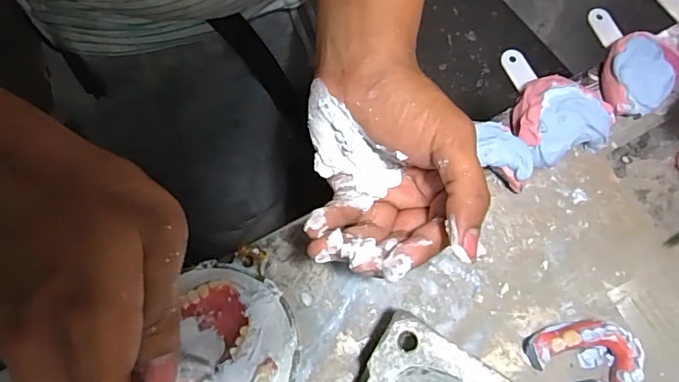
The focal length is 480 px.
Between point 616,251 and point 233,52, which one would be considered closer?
point 616,251

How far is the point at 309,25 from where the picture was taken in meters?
0.438

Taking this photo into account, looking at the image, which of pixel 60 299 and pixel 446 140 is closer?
pixel 60 299

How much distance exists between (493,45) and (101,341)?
1.391m

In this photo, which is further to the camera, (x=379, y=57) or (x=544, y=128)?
(x=544, y=128)

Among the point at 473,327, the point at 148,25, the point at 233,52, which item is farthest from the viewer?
the point at 233,52

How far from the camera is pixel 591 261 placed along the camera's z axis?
1.053 feet

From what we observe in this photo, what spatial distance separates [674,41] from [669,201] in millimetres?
143

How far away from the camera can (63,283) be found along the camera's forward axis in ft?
0.654

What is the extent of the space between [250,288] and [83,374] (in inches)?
4.81

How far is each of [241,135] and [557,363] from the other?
0.400 meters

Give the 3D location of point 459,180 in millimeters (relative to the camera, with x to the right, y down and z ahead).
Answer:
(60, -6, 231)

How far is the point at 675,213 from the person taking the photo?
0.324 m

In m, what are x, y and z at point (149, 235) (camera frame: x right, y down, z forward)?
(-0.078, 0.018, 0.215)

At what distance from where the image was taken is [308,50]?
0.464m

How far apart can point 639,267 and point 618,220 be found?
0.035 meters

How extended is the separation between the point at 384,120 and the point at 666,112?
255 millimetres

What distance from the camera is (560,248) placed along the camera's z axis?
12.87 inches

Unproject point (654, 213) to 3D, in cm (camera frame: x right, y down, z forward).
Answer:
(22.9, 1.7, 32.7)

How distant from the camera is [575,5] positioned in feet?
4.430

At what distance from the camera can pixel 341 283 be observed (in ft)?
1.098

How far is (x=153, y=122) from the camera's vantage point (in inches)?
19.29

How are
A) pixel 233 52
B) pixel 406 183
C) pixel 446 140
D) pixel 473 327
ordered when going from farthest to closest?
pixel 233 52 > pixel 473 327 > pixel 406 183 > pixel 446 140
